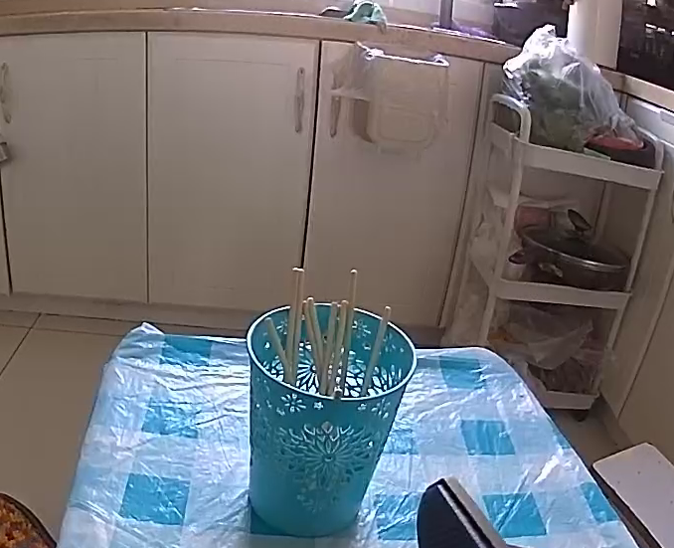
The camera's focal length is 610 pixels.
[request] Could you tell me how far apart the spot at (488,375) and the spot at (634,389) really are? Answer in meters. Return JSON.
[reply] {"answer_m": 0.72}
[request] Tell me how far into the scene the spot at (640,266) sits, measured from the camera. Answer in meters. Return JSON.
[reply] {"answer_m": 1.25}
[request] Camera-to-spot at (499,173) range? Answer in meters. Return JSON.
[reply] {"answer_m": 1.26}
[request] Now find how far the spot at (640,266) is from the spot at (628,407). Answer in meters. Return JSON.
[reply] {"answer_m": 0.31}
